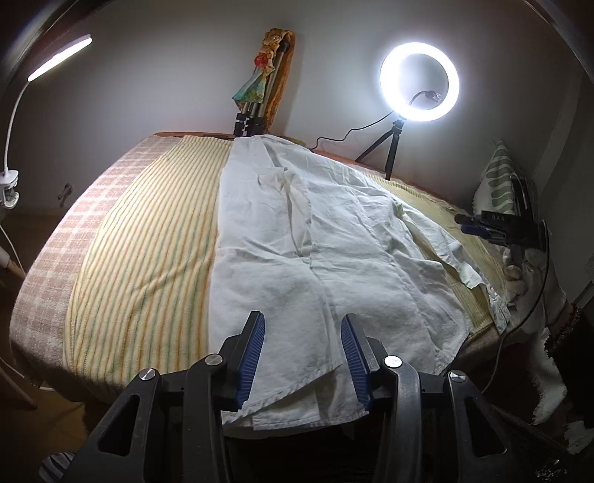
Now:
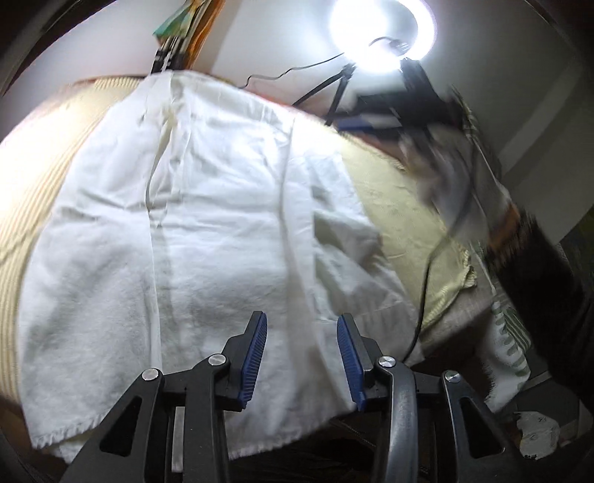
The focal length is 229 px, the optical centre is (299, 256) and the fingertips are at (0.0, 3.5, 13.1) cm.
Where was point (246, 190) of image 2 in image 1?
[356, 243]
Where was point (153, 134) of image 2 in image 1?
[280, 198]
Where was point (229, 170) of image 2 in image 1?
[339, 228]
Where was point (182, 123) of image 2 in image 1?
[301, 191]
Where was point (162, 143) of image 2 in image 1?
[288, 205]
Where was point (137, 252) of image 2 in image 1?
[312, 282]
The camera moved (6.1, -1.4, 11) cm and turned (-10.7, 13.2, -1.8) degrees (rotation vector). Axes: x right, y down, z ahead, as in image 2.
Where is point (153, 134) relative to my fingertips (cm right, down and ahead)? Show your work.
Match in image 1: (280, 198)
Lens distortion: too large to triangulate
Estimated depth ≈ 18.8 cm
Right of the camera ≈ -16.1 cm
Down from the camera ≈ -13.4 cm
Offset = (right, down, depth) − fingertips = (-16.1, -13.4, 18.8) − (0.0, 3.5, 13.1) = (-16.1, -16.9, 5.7) cm
Would the fingertips close on that exact spot? no
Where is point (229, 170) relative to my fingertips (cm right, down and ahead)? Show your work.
Match in image 1: (339, 228)
Lens distortion: too large to triangulate
Estimated depth ≈ 22.3 cm
Right of the camera ≈ -7.4 cm
Down from the camera ≈ -9.1 cm
Offset = (right, down, depth) − fingertips = (-7.4, -9.1, 22.3) − (0.0, 3.5, 13.1) = (-7.4, -12.6, 9.2) cm
Would the fingertips close on that exact spot? no
